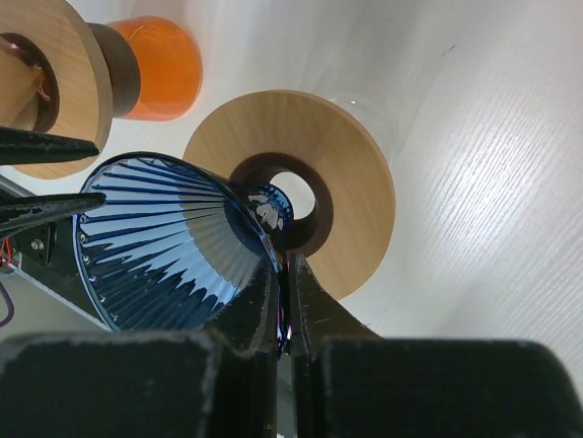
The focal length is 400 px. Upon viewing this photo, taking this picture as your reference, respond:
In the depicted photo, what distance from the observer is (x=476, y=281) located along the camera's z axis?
0.337 metres

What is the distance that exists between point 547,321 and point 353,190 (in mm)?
247

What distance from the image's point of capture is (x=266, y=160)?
8.08 inches

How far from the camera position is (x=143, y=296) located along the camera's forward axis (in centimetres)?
18.2

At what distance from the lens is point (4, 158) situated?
0.393ft

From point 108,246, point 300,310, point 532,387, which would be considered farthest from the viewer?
point 108,246

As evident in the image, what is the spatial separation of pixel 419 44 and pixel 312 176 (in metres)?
0.160

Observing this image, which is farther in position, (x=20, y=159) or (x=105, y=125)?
(x=105, y=125)

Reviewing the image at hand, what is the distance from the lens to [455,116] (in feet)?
0.971

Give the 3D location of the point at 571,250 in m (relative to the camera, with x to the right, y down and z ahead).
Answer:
(0.215, 0.025, 0.303)

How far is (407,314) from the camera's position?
37.1cm

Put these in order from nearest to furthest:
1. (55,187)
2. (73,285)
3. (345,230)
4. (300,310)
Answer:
(300,310) → (345,230) → (55,187) → (73,285)

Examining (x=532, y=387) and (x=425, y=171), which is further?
(x=425, y=171)

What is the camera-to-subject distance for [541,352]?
3.3 cm

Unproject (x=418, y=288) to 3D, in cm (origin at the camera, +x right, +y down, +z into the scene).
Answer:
(11.4, 6.3, 35.8)

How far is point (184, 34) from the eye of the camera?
0.338m

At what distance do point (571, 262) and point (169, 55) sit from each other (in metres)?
0.356

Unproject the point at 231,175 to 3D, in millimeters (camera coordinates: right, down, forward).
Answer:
(-32, -23, 214)

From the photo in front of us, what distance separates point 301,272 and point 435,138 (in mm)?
233

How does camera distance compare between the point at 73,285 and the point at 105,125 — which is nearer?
the point at 105,125

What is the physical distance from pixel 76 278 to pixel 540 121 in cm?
52.6

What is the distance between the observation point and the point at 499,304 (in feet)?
1.108

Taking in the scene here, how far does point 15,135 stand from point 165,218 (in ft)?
0.247
